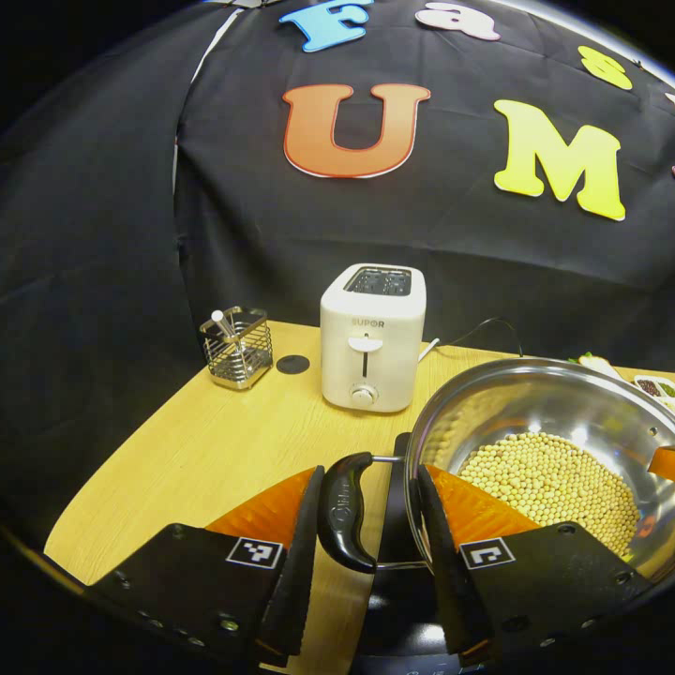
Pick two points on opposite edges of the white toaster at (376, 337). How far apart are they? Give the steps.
True span ≈ 11.7 cm
Opposite edges: (320, 332), (420, 342)
Apparent span = √((420 − 320)² + (342 − 332)²) = 100 px
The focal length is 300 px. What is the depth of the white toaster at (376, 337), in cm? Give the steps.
Depth = focal length × true span / apparent span = 300 × 11.7 / 100 = 35.1 cm
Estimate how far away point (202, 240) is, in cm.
67.4
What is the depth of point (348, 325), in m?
0.334
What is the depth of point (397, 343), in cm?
33.9
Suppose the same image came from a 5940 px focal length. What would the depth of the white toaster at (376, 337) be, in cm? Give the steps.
Depth = focal length × true span / apparent span = 5940 × 11.7 / 100 = 695.0 cm
